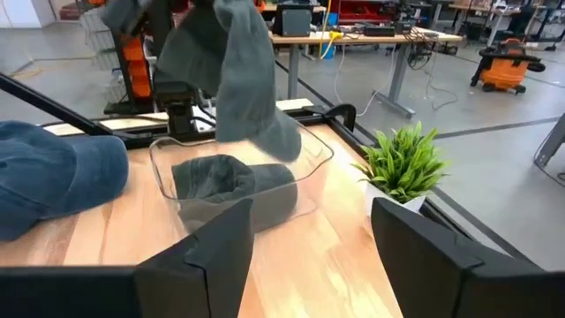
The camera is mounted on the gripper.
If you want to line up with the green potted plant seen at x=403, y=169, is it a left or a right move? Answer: right
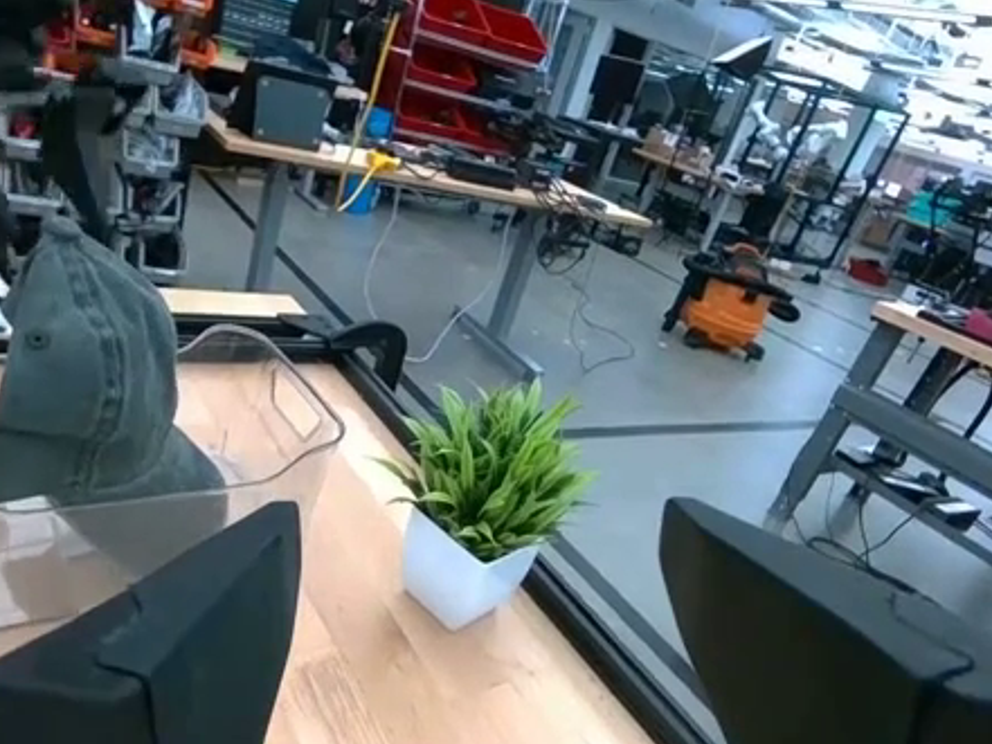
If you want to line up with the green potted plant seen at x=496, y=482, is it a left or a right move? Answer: right
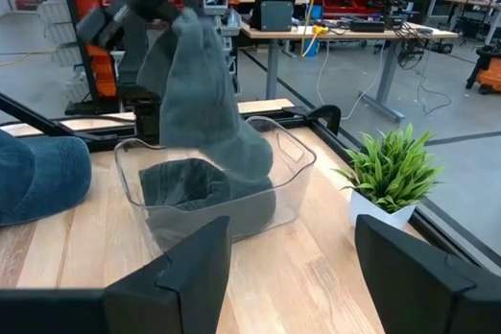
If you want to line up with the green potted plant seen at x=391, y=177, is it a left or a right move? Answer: right
